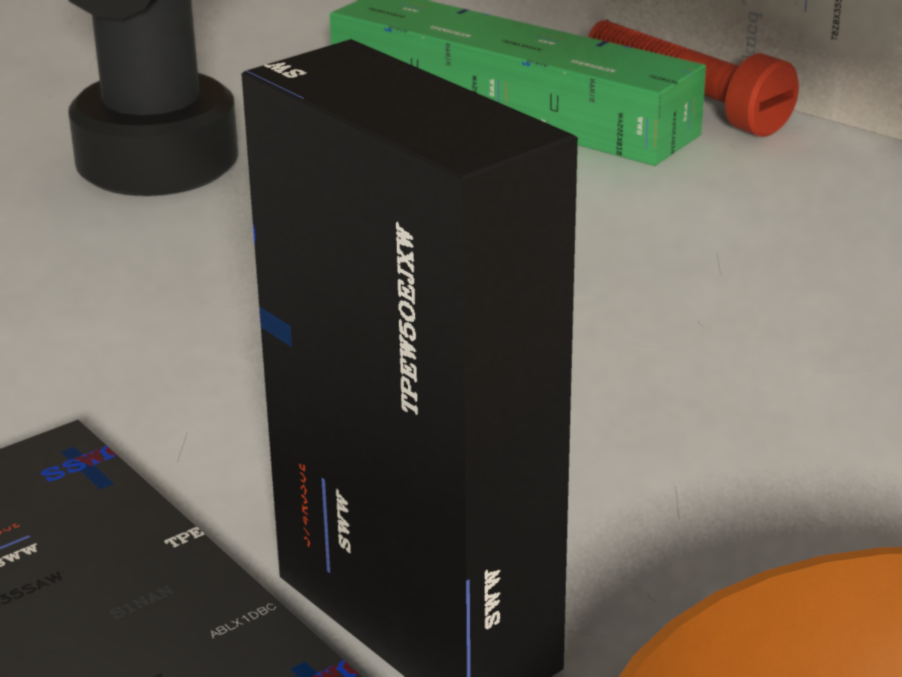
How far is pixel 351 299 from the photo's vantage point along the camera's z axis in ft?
1.537

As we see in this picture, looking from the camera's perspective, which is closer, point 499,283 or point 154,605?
point 499,283

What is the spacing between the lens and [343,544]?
0.518 meters

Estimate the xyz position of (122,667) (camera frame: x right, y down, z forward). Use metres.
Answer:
(-0.093, 0.093, 0.499)

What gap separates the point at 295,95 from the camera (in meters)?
0.457

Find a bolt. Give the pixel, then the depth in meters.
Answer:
[742, 87], 0.837 meters

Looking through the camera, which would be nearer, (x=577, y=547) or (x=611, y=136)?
(x=577, y=547)

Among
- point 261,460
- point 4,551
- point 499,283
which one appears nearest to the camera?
point 499,283

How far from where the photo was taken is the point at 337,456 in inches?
19.82

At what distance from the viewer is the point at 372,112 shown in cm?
44.7

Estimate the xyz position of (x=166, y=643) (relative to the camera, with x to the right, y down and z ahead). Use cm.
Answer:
(-8.2, 8.8, 50.7)

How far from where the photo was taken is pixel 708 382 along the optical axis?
65.9cm

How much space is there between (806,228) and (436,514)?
0.350 metres

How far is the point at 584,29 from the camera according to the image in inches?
38.87

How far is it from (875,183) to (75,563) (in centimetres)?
43.4

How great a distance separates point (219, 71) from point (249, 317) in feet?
0.893

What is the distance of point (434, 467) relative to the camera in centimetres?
46.5

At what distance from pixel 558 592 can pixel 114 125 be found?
0.380 meters
